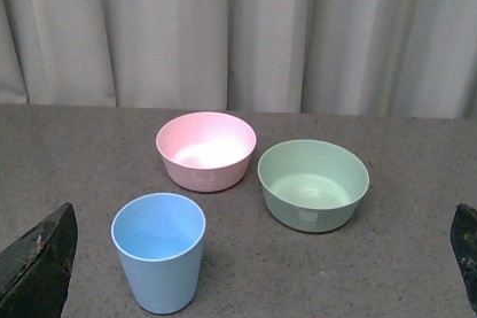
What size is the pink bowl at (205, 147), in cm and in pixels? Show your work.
Real span: about 11.2 cm
Opposite edges: (159, 151), (251, 151)
Span in the image = 251 - 159 = 92 px
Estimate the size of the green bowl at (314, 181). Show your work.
Real span: about 11.5 cm
Opposite edges: (263, 185), (368, 185)
Span in the image = 368 - 263 = 105 px
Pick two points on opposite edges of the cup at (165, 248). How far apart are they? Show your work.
Real span: about 10.0 cm
Opposite edges: (147, 196), (186, 305)
Span in the image = sqrt((186 - 147)^2 + (305 - 196)^2) = 116 px
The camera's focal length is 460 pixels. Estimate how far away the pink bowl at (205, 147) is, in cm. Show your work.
Distance from the camera = focal length * real span / span in the image = 460 * 11.2 / 92 = 56.0 cm
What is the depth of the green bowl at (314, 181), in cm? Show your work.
Distance from the camera = focal length * real span / span in the image = 460 * 11.5 / 105 = 50.4 cm
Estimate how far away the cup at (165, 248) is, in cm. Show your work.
Distance from the camera = focal length * real span / span in the image = 460 * 10.0 / 116 = 39.7 cm
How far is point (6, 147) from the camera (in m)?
0.62
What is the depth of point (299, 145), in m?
0.55
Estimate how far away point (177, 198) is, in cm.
40.6
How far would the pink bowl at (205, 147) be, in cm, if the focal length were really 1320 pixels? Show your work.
Distance from the camera = focal length * real span / span in the image = 1320 * 11.2 / 92 = 160.7 cm
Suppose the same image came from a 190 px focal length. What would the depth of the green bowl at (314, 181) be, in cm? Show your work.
Distance from the camera = focal length * real span / span in the image = 190 * 11.5 / 105 = 20.8 cm
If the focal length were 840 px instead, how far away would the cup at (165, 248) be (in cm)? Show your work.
Distance from the camera = focal length * real span / span in the image = 840 * 10.0 / 116 = 72.4 cm
